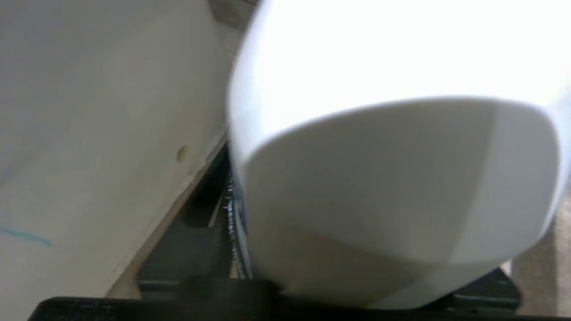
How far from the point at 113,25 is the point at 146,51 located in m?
0.028

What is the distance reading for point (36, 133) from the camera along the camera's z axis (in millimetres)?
151

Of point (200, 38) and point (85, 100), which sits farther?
point (200, 38)

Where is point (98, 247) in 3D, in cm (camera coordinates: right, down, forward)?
(-14.3, 6.5, 20.9)

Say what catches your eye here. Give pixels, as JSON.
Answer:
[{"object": "bottle", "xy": [392, 178]}]

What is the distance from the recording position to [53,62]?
0.148 m

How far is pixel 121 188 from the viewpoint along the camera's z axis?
21.1 cm

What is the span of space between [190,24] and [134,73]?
6.3cm

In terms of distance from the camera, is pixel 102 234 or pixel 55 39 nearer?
pixel 55 39

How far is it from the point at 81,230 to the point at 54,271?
0.029 m

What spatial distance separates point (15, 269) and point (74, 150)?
0.075 m

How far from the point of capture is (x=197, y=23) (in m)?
0.231

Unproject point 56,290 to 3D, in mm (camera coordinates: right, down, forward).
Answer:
(-158, 88, 188)

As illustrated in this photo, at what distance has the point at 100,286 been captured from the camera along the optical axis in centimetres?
22.1

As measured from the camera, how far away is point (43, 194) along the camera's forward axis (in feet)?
0.535

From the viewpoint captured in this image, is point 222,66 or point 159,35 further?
point 222,66

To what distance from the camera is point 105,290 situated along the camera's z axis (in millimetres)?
227

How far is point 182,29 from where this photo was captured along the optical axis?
21.8 cm
